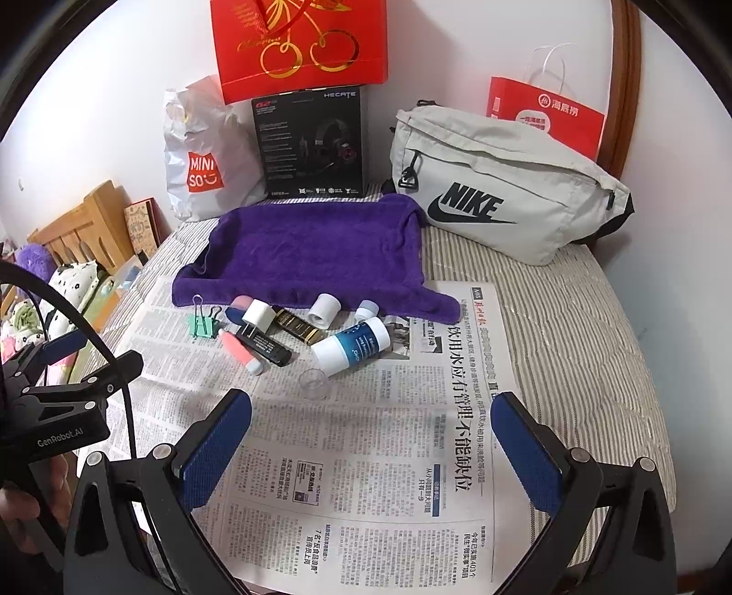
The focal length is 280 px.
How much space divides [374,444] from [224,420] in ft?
0.580

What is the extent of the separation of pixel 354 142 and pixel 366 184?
0.359 ft

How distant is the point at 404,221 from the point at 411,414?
295 mm

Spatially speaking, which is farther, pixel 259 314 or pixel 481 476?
pixel 259 314

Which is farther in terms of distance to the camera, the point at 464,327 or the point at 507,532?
the point at 464,327

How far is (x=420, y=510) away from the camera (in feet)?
0.633

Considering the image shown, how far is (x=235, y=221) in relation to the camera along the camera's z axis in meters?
0.455

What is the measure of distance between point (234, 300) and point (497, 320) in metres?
0.335

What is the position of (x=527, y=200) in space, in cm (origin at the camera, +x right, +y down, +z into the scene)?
(22.2, -15.9, 33.7)

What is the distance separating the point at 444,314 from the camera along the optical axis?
0.318m

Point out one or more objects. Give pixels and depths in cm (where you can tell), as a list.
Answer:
- clear cup [314,381]
- bottle [352,343]: 27.1 cm

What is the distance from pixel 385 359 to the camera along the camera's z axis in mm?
297

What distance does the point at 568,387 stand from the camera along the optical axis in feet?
0.848

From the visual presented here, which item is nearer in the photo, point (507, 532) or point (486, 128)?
point (507, 532)

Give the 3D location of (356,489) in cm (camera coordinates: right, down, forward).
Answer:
(-1.4, 15.2, 20.7)

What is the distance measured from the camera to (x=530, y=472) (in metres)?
0.070

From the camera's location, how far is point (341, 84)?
366 mm

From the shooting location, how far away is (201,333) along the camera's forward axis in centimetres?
31.7
